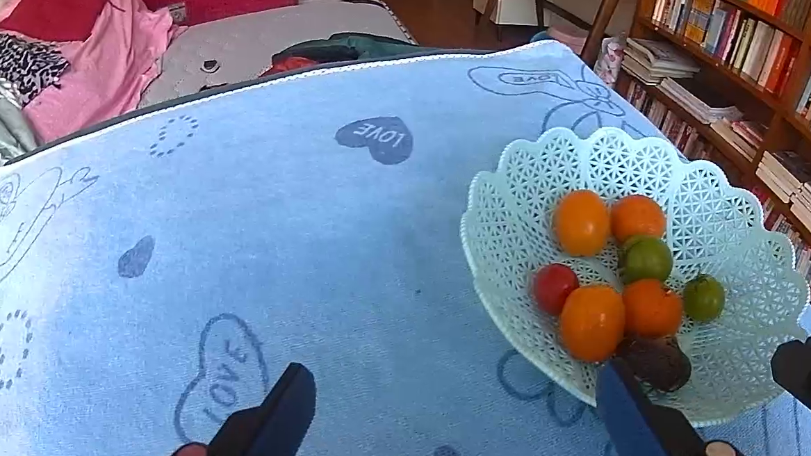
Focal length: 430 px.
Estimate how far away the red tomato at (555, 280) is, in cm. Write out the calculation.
Real size ≈ 2.7 cm
Endpoints: (539, 306), (566, 266)
Size in pixels = √((566 - 539)² + (306 - 266)²) = 48 px
Distance = focal length · real size / size in pixels = 430 · 2.7 / 48 = 24.2 cm
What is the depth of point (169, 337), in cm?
20.8
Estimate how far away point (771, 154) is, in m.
1.081
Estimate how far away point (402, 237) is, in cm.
27.7
